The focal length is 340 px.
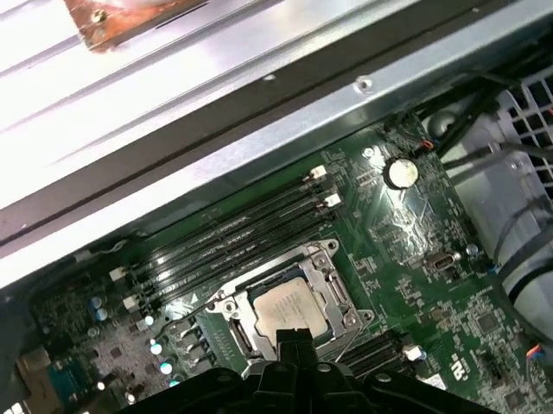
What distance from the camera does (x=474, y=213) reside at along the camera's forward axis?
255 mm

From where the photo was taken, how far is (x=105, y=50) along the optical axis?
26.0 cm

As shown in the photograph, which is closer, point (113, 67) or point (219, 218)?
point (219, 218)

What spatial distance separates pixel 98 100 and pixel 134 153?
212mm

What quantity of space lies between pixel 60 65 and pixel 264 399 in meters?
0.284

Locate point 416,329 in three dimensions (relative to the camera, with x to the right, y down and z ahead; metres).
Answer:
(0.100, 0.084, 0.241)

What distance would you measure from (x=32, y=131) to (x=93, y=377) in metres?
0.189

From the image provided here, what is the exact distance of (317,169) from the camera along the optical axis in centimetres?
22.1

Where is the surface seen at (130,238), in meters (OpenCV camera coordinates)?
(-0.097, 0.019, 0.229)

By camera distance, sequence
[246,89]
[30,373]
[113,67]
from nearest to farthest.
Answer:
[246,89] < [30,373] < [113,67]

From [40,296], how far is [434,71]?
0.271 metres

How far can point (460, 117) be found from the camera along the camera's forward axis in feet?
0.818

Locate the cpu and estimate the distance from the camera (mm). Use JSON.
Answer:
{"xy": [289, 309], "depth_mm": 231}

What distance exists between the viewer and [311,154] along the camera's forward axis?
239mm

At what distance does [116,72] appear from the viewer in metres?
0.262

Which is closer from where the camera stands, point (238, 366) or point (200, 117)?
point (200, 117)

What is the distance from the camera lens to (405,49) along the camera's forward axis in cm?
8.9

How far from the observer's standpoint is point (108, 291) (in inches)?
9.37
